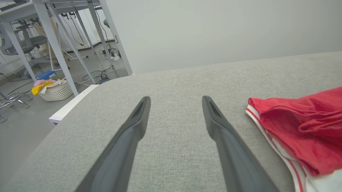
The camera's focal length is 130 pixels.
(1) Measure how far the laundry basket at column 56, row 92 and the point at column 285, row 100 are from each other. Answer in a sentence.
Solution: The distance separating the laundry basket at column 56, row 92 and the point at column 285, row 100 is roughly 1505 mm.
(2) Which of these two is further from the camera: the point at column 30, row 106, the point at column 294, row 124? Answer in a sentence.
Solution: As for the point at column 30, row 106 and the point at column 294, row 124, the farther away is the point at column 30, row 106.
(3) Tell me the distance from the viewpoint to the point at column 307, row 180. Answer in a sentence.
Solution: The camera sees the point at column 307, row 180 at a depth of 122 mm.
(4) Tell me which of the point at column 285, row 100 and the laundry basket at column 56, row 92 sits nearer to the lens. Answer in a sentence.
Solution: In the depth comparison of the point at column 285, row 100 and the laundry basket at column 56, row 92, the closer one is the point at column 285, row 100.
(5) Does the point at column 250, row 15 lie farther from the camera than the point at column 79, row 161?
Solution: Yes.
